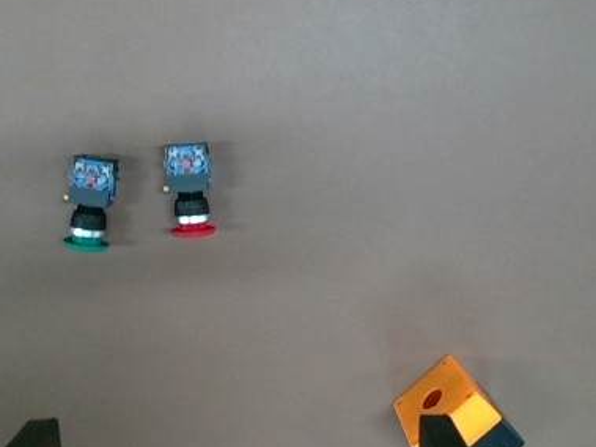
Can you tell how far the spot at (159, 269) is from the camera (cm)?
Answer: about 54 cm
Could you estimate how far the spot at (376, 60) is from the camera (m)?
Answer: about 0.51 m
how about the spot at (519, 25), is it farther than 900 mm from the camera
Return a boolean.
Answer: false
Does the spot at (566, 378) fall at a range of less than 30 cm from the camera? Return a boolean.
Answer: false
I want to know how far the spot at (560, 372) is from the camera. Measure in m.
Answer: about 0.58 m
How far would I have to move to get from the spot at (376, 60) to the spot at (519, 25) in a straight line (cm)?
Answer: about 12 cm
